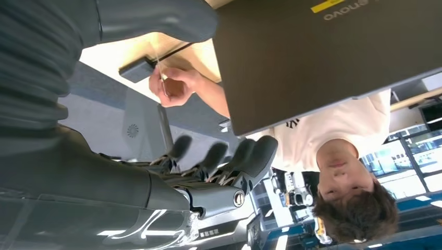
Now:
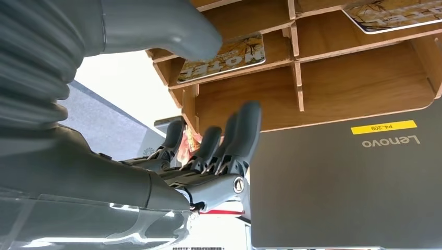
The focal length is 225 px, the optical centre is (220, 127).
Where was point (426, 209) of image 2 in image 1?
[389, 53]
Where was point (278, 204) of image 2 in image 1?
[253, 94]
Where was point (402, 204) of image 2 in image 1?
[367, 56]
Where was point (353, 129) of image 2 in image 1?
[313, 8]
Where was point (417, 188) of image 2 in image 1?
[379, 39]
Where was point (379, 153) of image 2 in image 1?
[341, 21]
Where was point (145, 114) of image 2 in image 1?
[104, 61]
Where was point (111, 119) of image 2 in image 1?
[85, 108]
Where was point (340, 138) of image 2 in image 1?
[302, 22]
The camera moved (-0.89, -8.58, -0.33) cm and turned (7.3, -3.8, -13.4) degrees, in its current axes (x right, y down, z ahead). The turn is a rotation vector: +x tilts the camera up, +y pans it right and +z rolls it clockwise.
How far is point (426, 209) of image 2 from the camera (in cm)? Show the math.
Match in image 1: (389, 53)
Lens distortion: small
Without the rotation = (389, 53) rotated by (-7.3, 3.8, 13.4) degrees = (419, 124)
Parallax in y = 124 − 209 = -85 px
Pixels from centre = 124 − 127 = -3 px
Depth = (focal length × move down − pixels from centre × move ahead) ÷ parallax = (225 × (-8.58) − (-3) × (-0.33)) ÷ (-85) = (-1930.5 − 0.99) ÷ (-85) = -1931.49 ÷ (-85) = 22.7 cm
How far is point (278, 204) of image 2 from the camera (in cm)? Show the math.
Match in image 1: (253, 94)
Lens distortion: small
Without the rotation = (253, 94) rotated by (-7.3, 3.8, 13.4) degrees = (271, 133)
Parallax in y = 133 − 204 = -71 px
Pixels from centre = 133 − 127 = 6 px
Depth = (focal length × move down − pixels from centre × move ahead) ÷ parallax = (225 × (-8.58) − 6 × (-0.33)) ÷ (-71) = (-1930.5 − (-1.98)) ÷ (-71) = -1928.52 ÷ (-71) = 27.2 cm
